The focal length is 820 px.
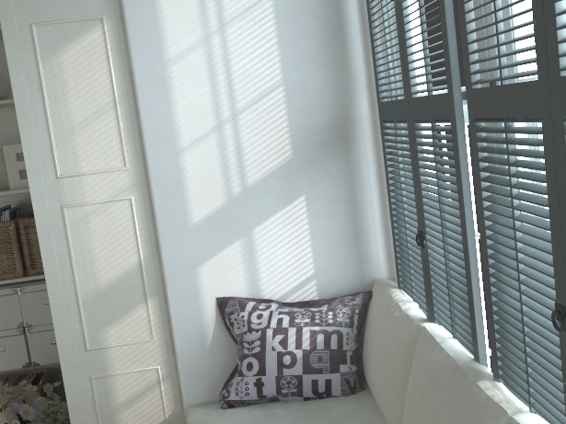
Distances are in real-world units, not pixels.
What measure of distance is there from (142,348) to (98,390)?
217mm

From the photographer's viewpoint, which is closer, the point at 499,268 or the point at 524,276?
the point at 524,276

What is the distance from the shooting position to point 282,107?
279 centimetres

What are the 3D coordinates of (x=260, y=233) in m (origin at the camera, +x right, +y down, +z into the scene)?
(-0.08, 0.07, 2.83)

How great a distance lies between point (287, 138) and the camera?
2.80 m

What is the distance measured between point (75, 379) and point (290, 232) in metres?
0.91

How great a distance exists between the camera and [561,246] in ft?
4.24

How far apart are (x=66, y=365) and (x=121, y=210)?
580 millimetres

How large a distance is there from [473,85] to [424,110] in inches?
15.8

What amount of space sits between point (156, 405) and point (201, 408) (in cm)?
20

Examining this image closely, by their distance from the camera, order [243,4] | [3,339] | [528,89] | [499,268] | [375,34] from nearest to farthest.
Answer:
[528,89] < [499,268] < [375,34] < [243,4] < [3,339]

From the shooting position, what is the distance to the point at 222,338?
2854 mm

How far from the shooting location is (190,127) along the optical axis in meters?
2.77

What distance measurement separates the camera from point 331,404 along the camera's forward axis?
8.52 ft

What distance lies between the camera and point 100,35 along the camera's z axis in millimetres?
2753

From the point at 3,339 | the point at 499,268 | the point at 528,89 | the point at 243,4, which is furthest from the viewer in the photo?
the point at 3,339

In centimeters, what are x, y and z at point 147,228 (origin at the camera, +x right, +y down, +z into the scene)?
(-47, 6, 283)

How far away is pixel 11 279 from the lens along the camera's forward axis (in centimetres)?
383

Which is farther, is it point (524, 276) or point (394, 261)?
point (394, 261)

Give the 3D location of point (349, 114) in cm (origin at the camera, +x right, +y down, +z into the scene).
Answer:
(23, -33, 281)

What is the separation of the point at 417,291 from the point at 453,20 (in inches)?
36.0

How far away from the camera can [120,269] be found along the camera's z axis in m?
2.84

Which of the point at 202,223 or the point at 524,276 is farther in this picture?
the point at 202,223
